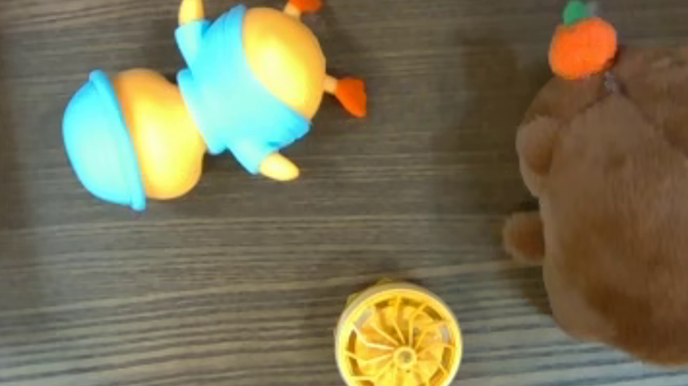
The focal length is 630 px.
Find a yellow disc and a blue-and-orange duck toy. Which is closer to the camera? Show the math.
Yellow disc: at (396, 332), depth ≈ 25.1 cm
Blue-and-orange duck toy: at (142, 123), depth ≈ 22.6 cm
Depths: 22.6 < 25.1
Closer to the camera: blue-and-orange duck toy
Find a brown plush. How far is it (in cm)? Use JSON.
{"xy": [673, 241], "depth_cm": 18.9}
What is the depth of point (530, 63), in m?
0.266
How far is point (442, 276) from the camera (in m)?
0.274
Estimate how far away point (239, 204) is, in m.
0.271
